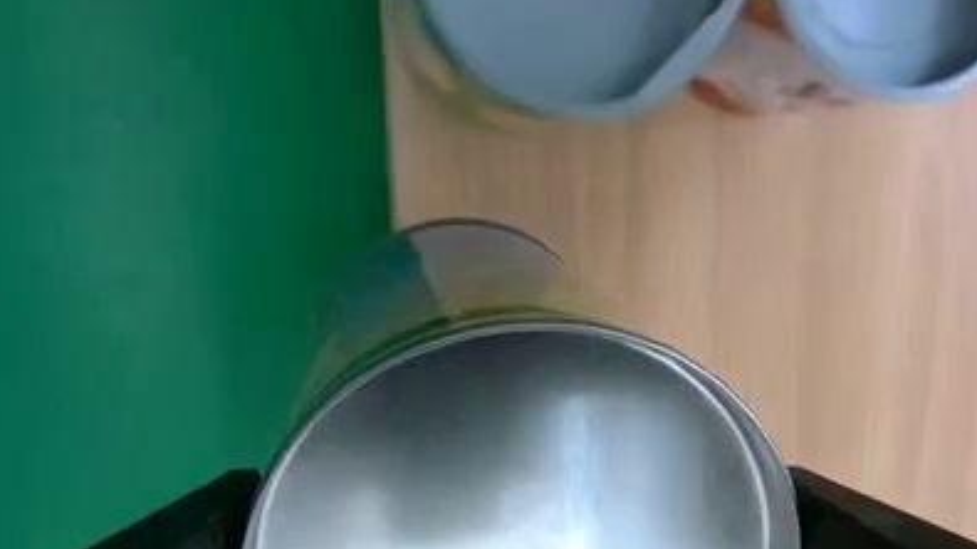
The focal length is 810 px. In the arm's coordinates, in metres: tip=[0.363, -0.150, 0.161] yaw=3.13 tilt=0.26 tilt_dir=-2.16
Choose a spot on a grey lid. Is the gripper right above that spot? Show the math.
Grey lid: pixel (582, 21)
Going straight down, the gripper lands at: (542, 519)
Gap right in the image ≈ 0.020 m
Gap up in the image ≈ 0.081 m
Image right, in the arm's axes = (cos(yaw), sin(yaw)) = (cos(3.13), sin(3.13)) = (-1.000, 0.012)
Image up, in the arm's axes = (-sin(yaw), cos(yaw)) = (-0.012, -1.000)
Move = gap right * image right + gap up * image up = 0.020 * (-1.000, 0.012) + 0.081 * (-0.012, -1.000) = (-0.021, -0.081) m
New position = tip + move = (0.363, -0.150) + (-0.021, -0.081) = (0.342, -0.231) m
Length of the move = sqrt((-0.021)^2 + (-0.081)^2) = 0.084 m
Lined up (within 0.02 m)? 0.084 >= 0.02, so no
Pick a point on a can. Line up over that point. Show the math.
Can: pixel (886, 18)
Going straight down, the gripper lands at: (542, 519)
Gap right in the image ≈ 0.086 m
Gap up in the image ≈ 0.085 m
Image right, in the arm's axes = (cos(yaw), sin(yaw)) = (cos(3.13), sin(3.13)) = (-1.000, 0.012)
Image up, in the arm's axes = (-sin(yaw), cos(yaw)) = (-0.012, -1.000)
Move = gap right * image right + gap up * image up = 0.086 * (-1.000, 0.012) + 0.085 * (-0.012, -1.000) = (-0.087, -0.084) m
New position = tip + move = (0.363, -0.150) + (-0.087, -0.084) = (0.276, -0.234) m
Length of the move = sqrt((-0.087)^2 + (-0.084)^2) = 0.121 m
Lined up before moving (within 0.02 m)? 0.121 >= 0.02, so no
